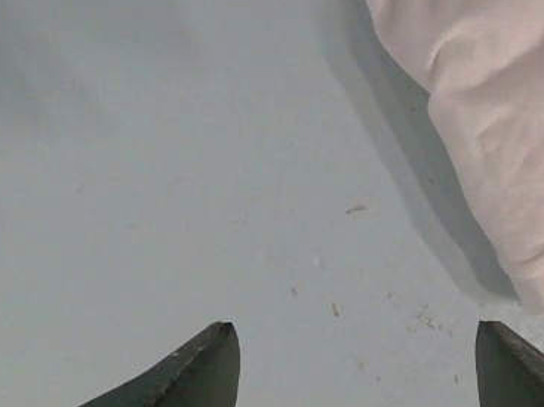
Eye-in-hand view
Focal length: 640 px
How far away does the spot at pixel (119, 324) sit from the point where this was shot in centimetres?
21.3 centimeters
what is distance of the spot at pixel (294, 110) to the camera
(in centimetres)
21.5 centimeters
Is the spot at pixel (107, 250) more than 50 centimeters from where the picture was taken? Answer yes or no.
No
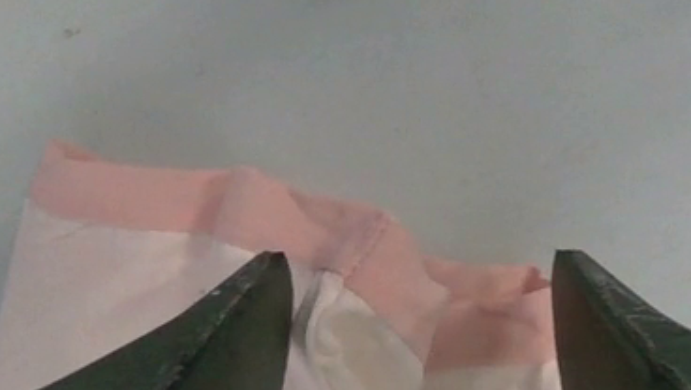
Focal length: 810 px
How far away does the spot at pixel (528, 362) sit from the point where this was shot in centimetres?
17.5 centimeters
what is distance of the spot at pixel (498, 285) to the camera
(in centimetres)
17.8 centimeters
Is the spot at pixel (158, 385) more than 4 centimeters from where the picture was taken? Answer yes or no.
Yes
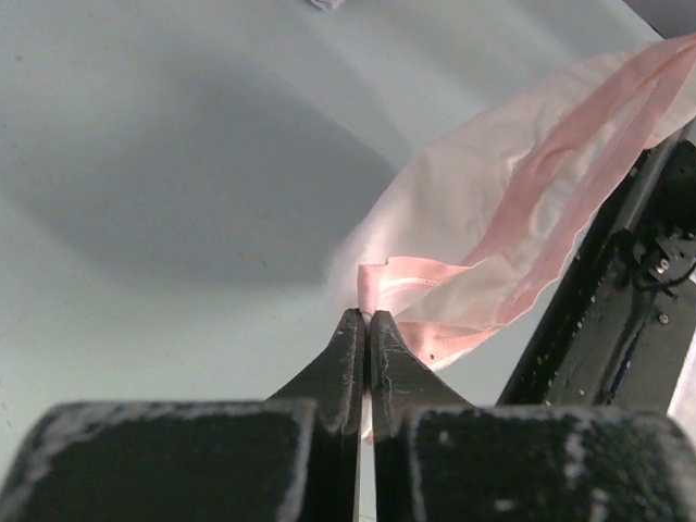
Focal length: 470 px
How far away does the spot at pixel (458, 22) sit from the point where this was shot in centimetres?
49.7 centimeters
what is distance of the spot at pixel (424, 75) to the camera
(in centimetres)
46.2 centimeters
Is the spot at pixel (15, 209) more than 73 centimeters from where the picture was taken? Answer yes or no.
No
